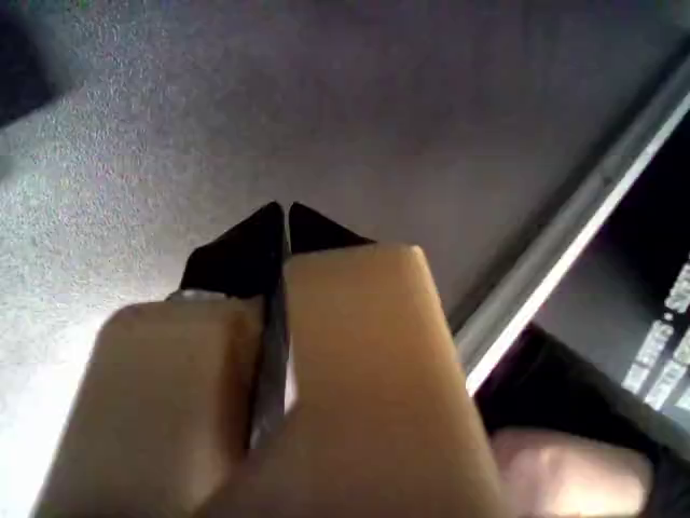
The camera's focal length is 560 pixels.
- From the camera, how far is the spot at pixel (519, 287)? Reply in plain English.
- From where the picture was taken, the spot at pixel (519, 287) is about 15.8in away.
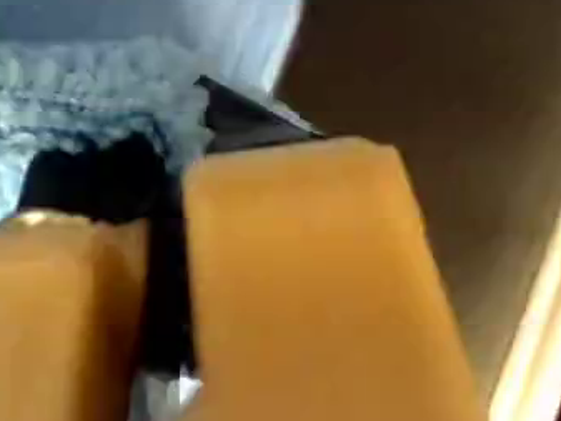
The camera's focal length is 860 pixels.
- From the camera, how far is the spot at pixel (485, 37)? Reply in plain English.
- From where the picture was taken, the spot at pixel (485, 37) is about 14.1in away.
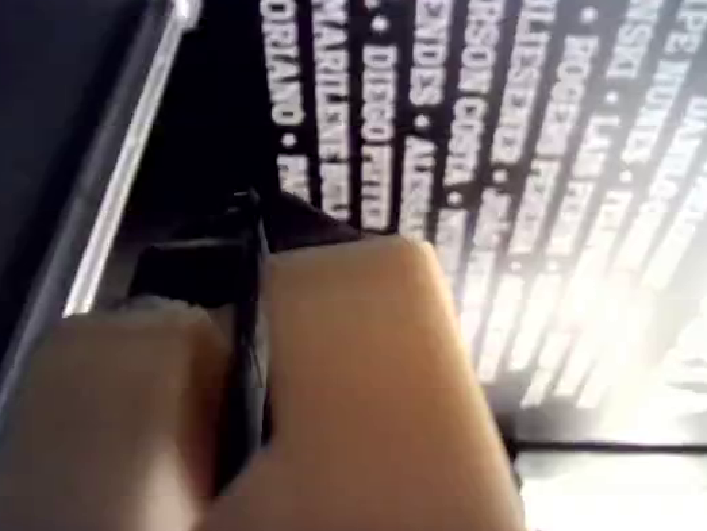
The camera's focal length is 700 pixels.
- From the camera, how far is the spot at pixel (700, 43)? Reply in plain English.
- From where the picture was taken, the spot at pixel (700, 43) is about 23.1in away.
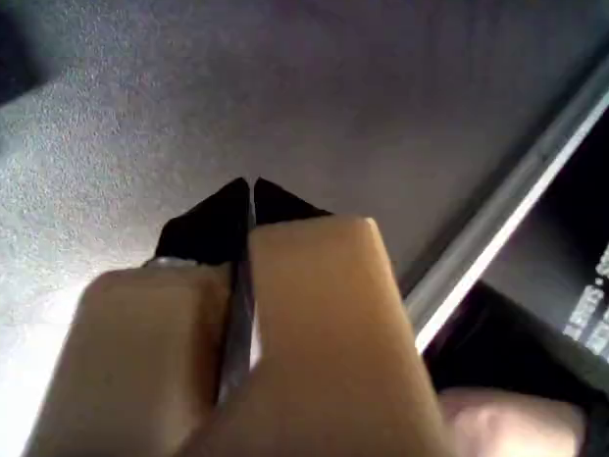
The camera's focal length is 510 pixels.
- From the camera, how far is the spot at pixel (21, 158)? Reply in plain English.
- From where the picture was taken, the spot at pixel (21, 158) is about 7.4in away.
